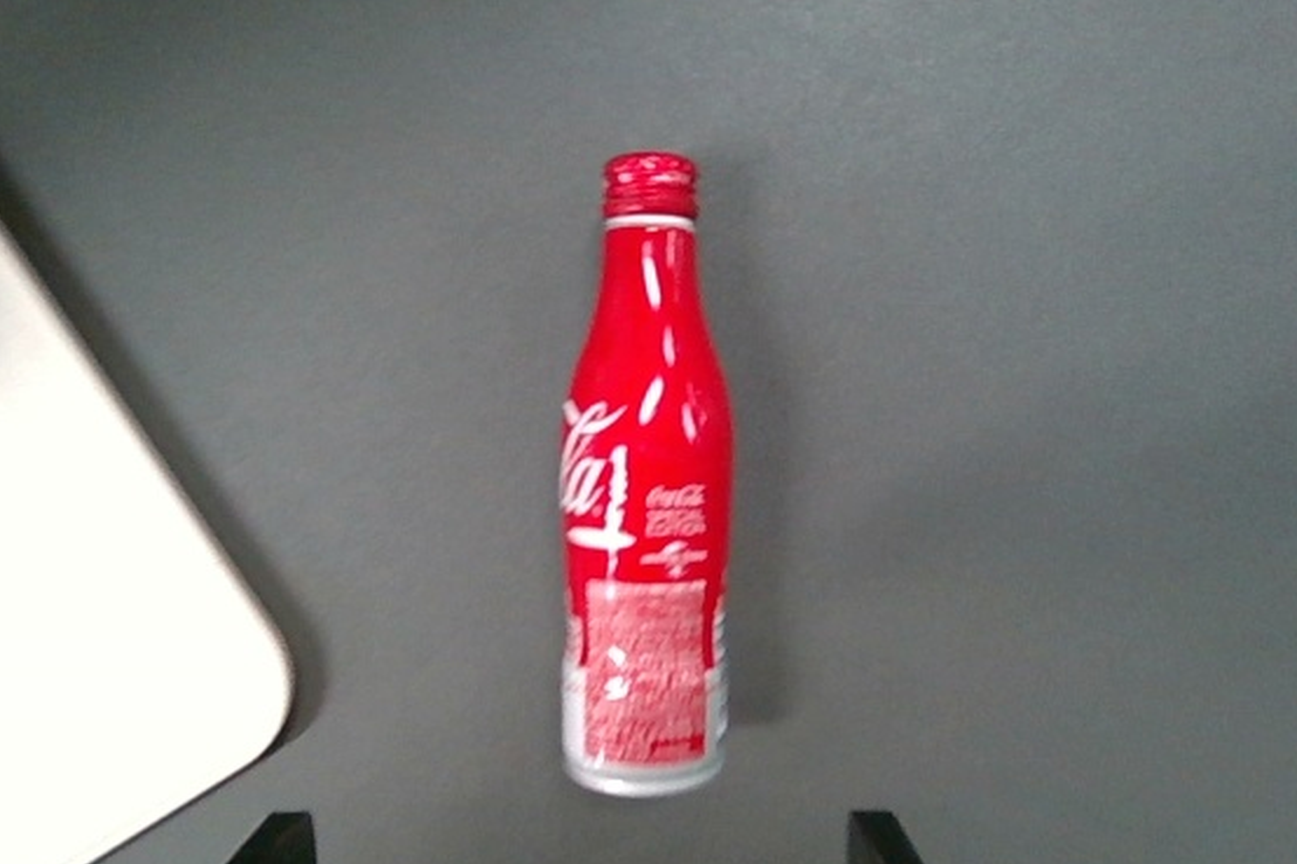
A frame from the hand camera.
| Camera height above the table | 30.5 cm |
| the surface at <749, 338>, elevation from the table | 0.0 cm |
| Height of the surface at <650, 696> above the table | 5.1 cm |
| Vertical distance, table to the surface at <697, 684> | 4.5 cm |
